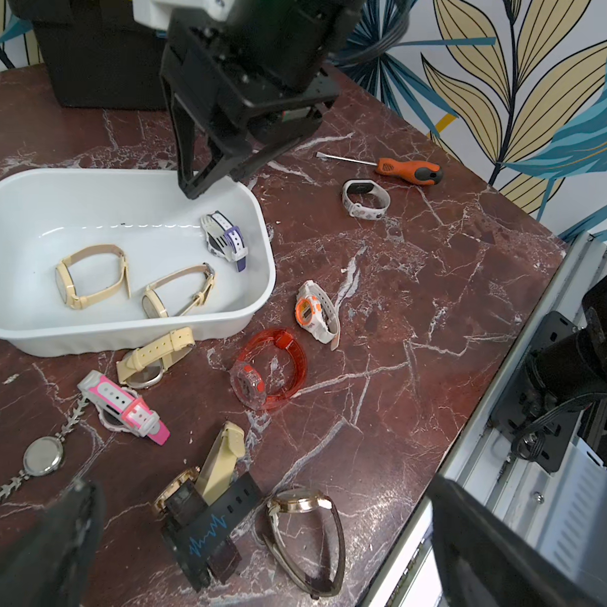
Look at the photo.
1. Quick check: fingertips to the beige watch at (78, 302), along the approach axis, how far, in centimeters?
22 cm
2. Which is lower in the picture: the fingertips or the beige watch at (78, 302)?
the fingertips
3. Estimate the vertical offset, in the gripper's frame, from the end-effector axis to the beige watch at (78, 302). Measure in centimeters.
5 cm down
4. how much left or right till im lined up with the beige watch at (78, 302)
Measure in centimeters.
17 cm left
